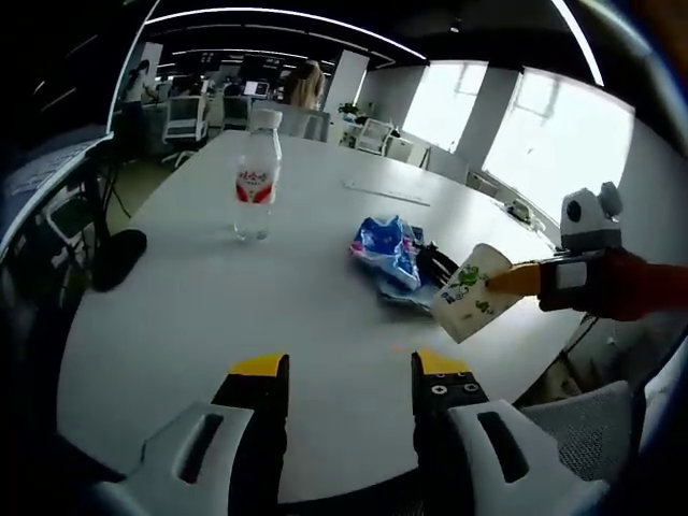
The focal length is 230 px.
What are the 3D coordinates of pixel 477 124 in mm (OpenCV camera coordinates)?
(1757, -1831, 2397)

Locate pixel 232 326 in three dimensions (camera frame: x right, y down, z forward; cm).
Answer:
(-11.3, 6.7, 18.9)

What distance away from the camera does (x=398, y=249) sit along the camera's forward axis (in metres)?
0.315

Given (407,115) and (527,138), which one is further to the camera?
(407,115)

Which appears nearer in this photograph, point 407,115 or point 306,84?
point 306,84

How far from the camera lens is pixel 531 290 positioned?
0.458 feet

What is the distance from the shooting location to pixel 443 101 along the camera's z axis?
2.966m

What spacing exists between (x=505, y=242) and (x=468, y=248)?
0.344 m

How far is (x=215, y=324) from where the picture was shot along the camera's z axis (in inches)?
7.21

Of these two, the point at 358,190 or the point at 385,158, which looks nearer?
the point at 358,190

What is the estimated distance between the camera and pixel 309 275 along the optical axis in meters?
0.278

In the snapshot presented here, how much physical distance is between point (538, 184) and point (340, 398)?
9.374 feet

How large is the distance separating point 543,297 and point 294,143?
0.933m

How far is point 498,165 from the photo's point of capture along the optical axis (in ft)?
7.468

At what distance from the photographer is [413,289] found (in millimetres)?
295

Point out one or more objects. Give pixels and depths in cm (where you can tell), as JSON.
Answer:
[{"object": "white table", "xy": [194, 323], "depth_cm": 17.4}, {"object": "blue packet", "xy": [385, 249]}, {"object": "coiled black cable", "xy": [439, 264]}, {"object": "water bottle", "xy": [257, 175]}]

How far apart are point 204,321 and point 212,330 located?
1.3 cm

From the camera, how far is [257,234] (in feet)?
0.944
